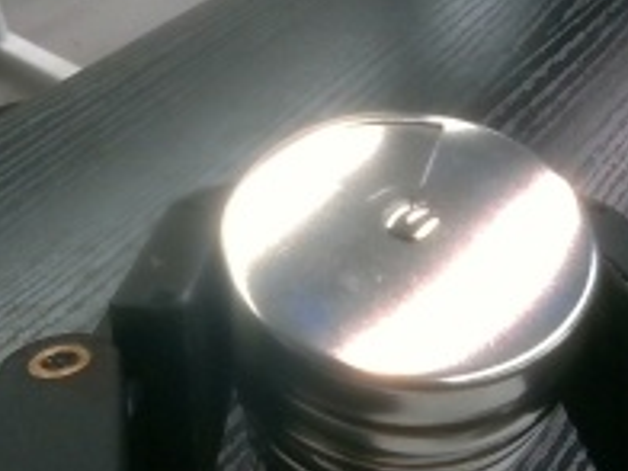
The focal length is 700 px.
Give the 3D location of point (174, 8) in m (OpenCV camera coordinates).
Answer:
(-0.388, -0.634, 1.923)

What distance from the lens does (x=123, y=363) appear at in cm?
7.2

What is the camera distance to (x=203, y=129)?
0.671 ft

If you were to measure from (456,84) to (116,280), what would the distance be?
122 mm

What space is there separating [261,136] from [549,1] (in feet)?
0.424

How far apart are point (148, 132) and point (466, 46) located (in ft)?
0.362

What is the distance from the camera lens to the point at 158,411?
0.076 m

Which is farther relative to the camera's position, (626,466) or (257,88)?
(257,88)

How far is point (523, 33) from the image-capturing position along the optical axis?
24.1 cm

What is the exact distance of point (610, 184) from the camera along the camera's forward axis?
0.192 metres

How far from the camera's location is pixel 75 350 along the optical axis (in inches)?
2.83

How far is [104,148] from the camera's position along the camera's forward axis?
7.81 inches

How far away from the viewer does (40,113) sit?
20.9cm

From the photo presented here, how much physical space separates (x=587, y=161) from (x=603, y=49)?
0.060 m

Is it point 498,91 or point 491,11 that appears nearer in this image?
point 498,91

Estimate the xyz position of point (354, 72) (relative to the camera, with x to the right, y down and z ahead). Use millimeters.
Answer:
(13, -53, 225)

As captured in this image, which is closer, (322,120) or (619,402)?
(619,402)

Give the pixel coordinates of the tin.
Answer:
(408, 232)
